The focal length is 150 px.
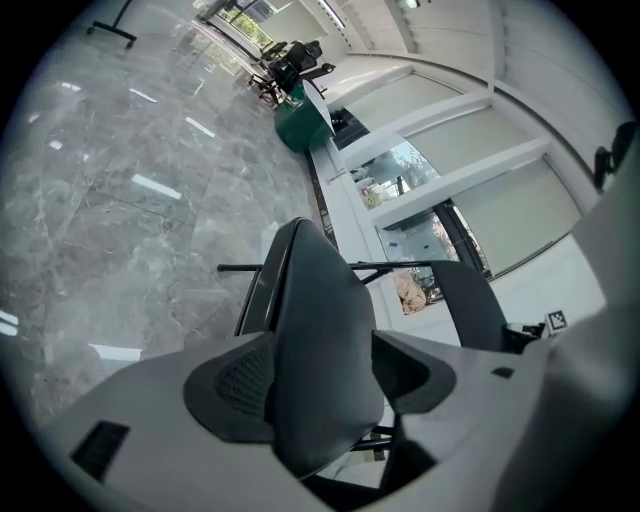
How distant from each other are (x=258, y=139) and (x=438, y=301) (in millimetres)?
1905

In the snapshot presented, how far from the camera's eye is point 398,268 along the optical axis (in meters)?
0.45

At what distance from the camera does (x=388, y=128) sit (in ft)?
4.44

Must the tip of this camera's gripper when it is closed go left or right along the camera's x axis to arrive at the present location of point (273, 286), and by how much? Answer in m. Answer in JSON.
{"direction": "left", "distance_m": 0.063}

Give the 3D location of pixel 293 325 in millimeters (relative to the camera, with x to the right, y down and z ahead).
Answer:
(-30, 76, 153)

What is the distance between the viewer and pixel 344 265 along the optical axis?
311 mm

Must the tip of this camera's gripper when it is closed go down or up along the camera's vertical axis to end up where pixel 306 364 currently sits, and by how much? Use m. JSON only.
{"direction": "down", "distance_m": 0.063}

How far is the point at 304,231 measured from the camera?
0.860 feet

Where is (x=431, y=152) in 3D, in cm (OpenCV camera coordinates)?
(110.4, -104.1, 114.6)

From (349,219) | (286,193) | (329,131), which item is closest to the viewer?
(286,193)

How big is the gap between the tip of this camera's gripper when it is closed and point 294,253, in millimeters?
125

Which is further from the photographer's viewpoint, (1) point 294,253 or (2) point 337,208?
(2) point 337,208

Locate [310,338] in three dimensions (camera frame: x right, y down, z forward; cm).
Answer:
(-1.3, 9.8, 16.5)

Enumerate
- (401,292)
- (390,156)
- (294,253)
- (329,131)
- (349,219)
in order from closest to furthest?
(294,253)
(401,292)
(349,219)
(329,131)
(390,156)

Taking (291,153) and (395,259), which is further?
(291,153)

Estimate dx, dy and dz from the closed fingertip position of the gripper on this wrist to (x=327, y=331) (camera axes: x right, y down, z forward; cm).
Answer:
(0.0, 5.2, 8.6)

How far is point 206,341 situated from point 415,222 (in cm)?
171.5

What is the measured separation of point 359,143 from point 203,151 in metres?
1.65

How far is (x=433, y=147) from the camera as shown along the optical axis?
1140 millimetres

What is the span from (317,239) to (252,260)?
1.590 ft

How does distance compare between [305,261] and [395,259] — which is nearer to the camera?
[305,261]

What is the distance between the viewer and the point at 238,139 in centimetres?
83.7

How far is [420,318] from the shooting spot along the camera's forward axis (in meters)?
0.85

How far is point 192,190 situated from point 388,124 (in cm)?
203.7

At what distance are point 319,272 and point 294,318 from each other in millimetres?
99

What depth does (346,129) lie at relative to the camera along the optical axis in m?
2.06

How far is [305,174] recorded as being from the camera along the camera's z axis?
167.2 centimetres
